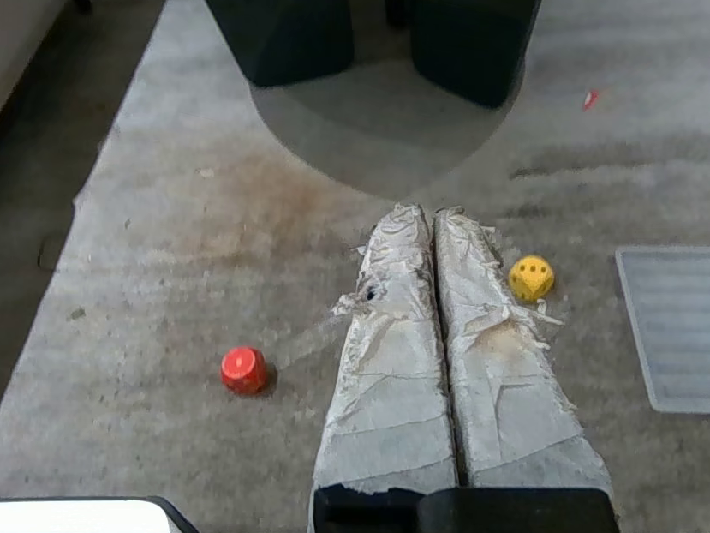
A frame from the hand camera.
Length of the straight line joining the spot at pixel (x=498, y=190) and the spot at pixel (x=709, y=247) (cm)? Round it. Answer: Approximately 35 centimetres
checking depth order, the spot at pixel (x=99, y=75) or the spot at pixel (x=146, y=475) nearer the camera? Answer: The spot at pixel (x=146, y=475)
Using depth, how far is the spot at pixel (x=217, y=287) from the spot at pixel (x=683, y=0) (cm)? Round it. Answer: Approximately 128 centimetres
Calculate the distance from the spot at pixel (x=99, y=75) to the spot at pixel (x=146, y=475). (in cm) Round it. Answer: Approximately 99 centimetres
